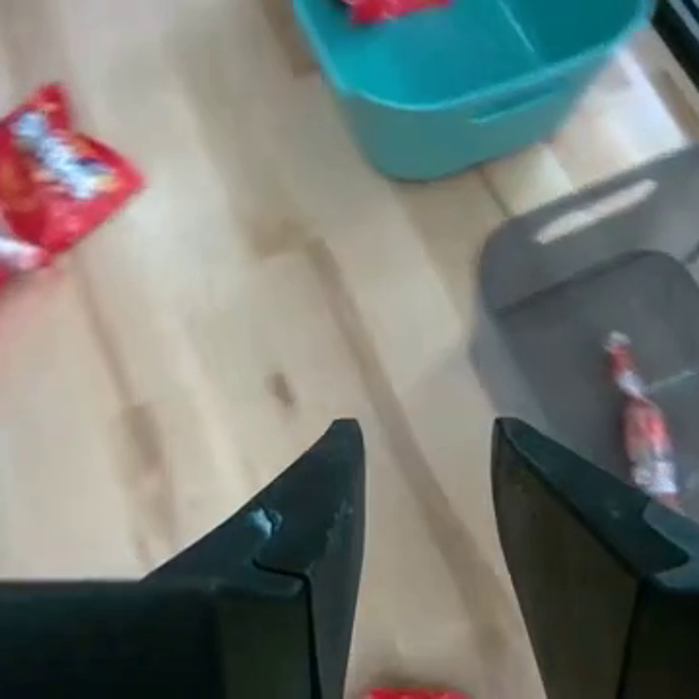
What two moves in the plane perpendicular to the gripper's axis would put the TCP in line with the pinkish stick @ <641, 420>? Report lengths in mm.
106 millimetres to the right and 75 millimetres down
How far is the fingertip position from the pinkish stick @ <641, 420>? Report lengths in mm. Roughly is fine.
205 millimetres
